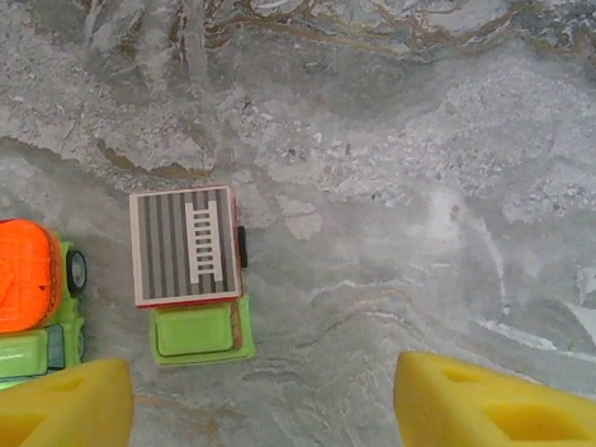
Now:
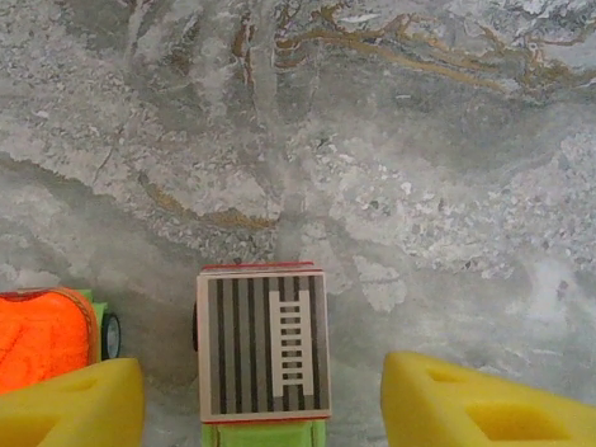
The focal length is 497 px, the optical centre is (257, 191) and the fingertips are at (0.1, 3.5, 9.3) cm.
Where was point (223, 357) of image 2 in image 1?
[151, 255]
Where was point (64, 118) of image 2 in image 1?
[35, 101]
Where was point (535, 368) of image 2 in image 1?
[436, 279]
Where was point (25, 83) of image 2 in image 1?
[4, 75]
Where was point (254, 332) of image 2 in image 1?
[174, 235]
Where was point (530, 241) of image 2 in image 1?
[425, 175]
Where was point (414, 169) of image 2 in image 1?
[323, 122]
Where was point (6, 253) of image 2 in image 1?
out of view
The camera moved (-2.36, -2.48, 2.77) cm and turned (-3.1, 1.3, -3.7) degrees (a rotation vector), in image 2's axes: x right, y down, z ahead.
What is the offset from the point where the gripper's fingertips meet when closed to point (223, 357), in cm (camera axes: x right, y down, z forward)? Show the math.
In image 1: (151, 255)
Lens distortion: small
Without the rotation = (151, 255) rotated by (3.1, -1.3, 3.7) degrees = (137, 221)
Parallax in y = 221 − 357 = -136 px
Pixels from centre = 221 − 191 = 30 px
Depth = (focal length × move down − pixels from centre × move ahead) / parallax = (497 × (-2.48) − 30 × 2.77) / (-136) = (-1232.56 − 83.1) / (-136) = -1315.66 / (-136) = 9.7 cm
Right of the camera = (x − centre x) × depth / focal length = (223 − 257) × 9.7 / 497 = -0.7 cm
Down from the camera = (y − centre y) × depth / focal length = (357 − 191) × 9.7 / 497 = 3.2 cm
From the fingertips = (right, down, depth) − fingertips = (-0.7, 3.2, 9.7) − (0.1, 3.5, 9.3) = (-0.8, -0.3, 0.4) cm
Between the fingers? yes
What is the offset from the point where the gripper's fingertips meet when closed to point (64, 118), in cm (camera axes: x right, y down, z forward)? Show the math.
In image 1: (35, 101)
Lens distortion: small
Without the rotation = (35, 101) rotated by (3.1, -1.3, 3.7) degrees = (26, 57)
Parallax in y = 57 − 118 = -61 px
Pixels from centre = 57 − 191 = -134 px
Depth = (focal length × move down − pixels from centre × move ahead) / parallax = (497 × (-2.48) − (-134) × 2.77) / (-61) = (-1232.56 − (-371.18)) / (-61) = -861.38 / (-61) = 14.1 cm
Right of the camera = (x − centre x) × depth / focal length = (64 − 257) × 14.1 / 497 = -5.5 cm
Down from the camera = (y − centre y) × depth / focal length = (118 − 191) × 14.1 / 497 = -2.1 cm
From the fingertips = (right, down, depth) − fingertips = (-5.5, -2.1, 14.1) − (0.1, 3.5, 9.3) = (-5.6, -5.6, 4.8) cm
Between the fingers? no
